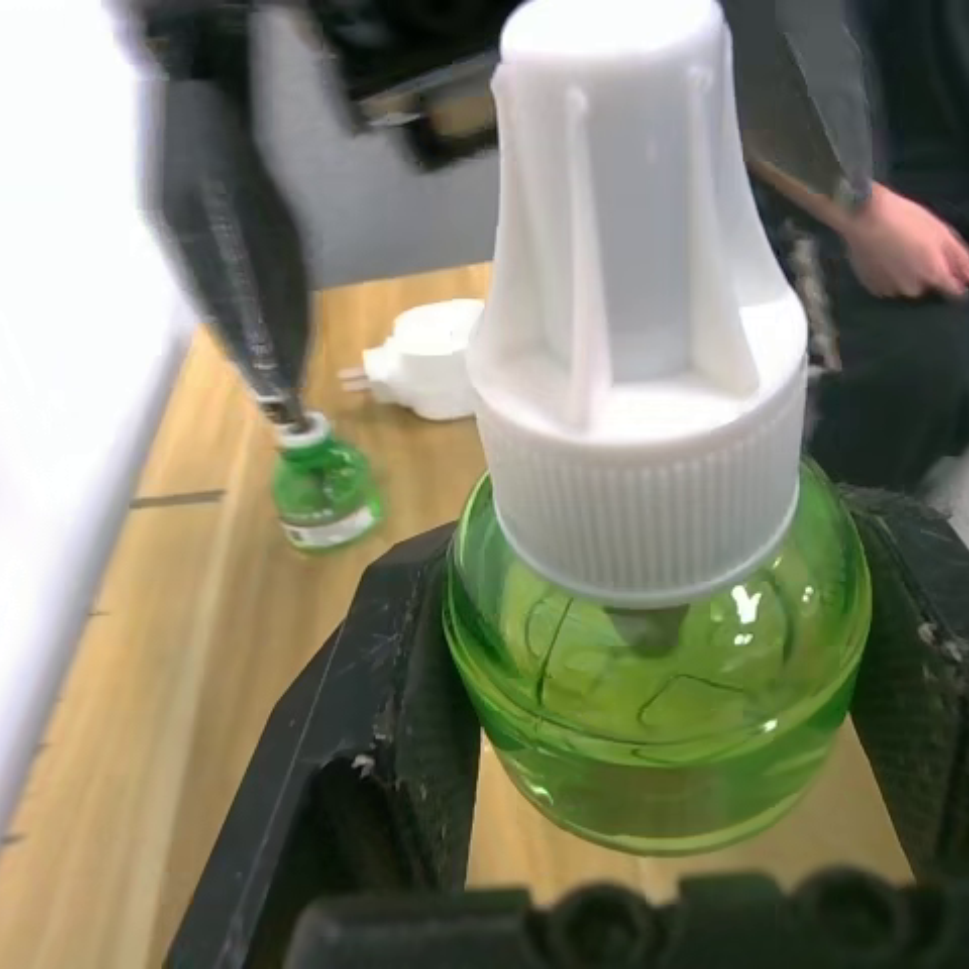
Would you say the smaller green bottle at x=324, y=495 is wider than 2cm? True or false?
true

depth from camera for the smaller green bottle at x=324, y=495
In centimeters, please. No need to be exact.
about 31cm

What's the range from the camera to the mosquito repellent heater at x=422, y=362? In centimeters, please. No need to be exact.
about 37cm

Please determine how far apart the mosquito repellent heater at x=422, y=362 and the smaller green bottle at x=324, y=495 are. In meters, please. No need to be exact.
about 0.09m

